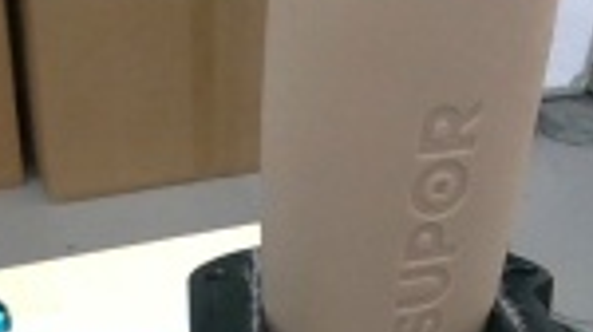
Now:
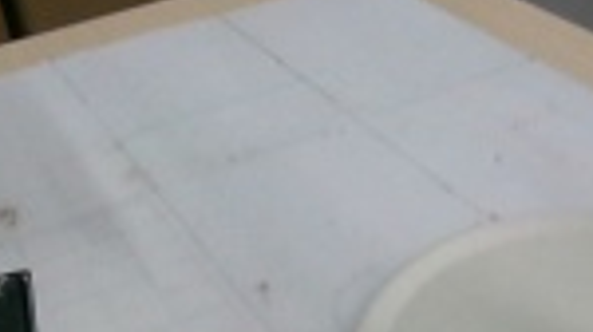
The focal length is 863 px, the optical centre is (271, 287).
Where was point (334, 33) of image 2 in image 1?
hidden
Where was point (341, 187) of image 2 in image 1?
out of view
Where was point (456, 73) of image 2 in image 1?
out of view
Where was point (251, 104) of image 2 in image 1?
out of view
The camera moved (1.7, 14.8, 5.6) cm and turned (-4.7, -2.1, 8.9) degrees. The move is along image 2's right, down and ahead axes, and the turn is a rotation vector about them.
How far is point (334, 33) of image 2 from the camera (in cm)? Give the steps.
Same point in image 1: hidden, so can't triangulate
Depth ~ 59.5 cm
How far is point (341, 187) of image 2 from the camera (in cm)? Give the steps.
Same point in image 1: out of view, so can't triangulate
Depth ~ 44.7 cm
